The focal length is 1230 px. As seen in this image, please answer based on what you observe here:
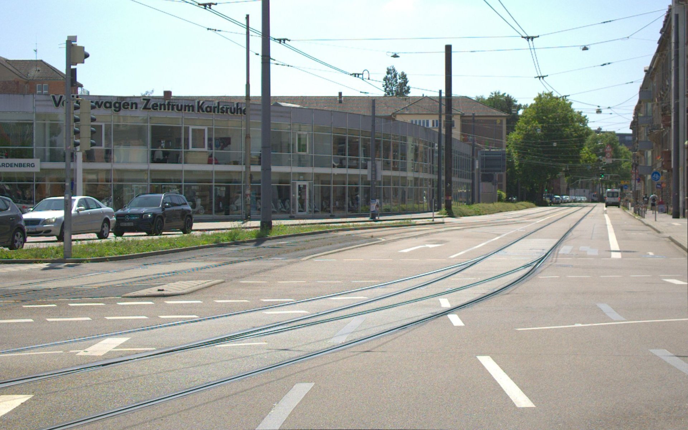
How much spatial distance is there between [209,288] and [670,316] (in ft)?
24.0

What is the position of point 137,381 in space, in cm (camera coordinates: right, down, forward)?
(-166, 138, 998)

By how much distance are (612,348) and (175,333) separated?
4.68 metres

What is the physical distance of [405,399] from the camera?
879 centimetres

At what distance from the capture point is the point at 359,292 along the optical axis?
1950 centimetres

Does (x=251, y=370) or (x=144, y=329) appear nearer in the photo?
(x=251, y=370)

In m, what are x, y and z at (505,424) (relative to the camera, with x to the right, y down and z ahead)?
(1.05, 1.36, 7.88)

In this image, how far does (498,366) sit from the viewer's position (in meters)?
10.8

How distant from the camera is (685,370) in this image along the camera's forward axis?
1034 centimetres

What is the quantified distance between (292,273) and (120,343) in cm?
1092

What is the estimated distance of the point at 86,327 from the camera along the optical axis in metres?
14.1

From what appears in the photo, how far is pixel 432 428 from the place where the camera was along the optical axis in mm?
7725

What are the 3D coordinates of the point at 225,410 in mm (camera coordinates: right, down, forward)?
(-802, 1379, 8515)

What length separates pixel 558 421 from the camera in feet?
26.1

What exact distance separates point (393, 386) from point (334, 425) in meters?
1.78

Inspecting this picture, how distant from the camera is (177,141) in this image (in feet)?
259

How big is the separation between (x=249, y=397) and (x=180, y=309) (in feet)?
24.6

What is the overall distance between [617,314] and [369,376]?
6.41 meters

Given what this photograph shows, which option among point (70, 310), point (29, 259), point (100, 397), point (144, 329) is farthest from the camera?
point (29, 259)

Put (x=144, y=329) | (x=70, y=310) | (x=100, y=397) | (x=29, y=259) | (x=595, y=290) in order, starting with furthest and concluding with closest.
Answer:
(x=29, y=259) → (x=595, y=290) → (x=70, y=310) → (x=144, y=329) → (x=100, y=397)

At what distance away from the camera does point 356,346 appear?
12.6 meters

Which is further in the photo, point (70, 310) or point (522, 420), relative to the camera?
point (70, 310)

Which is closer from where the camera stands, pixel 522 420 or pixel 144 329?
pixel 522 420
